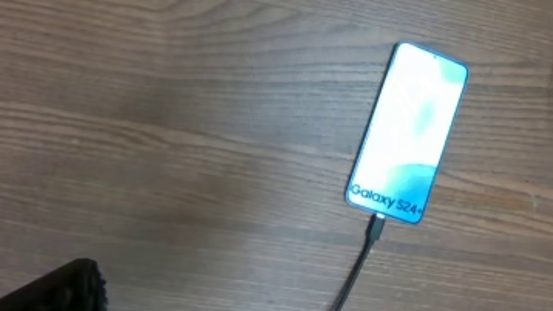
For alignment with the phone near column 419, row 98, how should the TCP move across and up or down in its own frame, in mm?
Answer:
Right 67 millimetres; down 124 millimetres
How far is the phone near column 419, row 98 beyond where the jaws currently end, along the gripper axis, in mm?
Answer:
354 millimetres
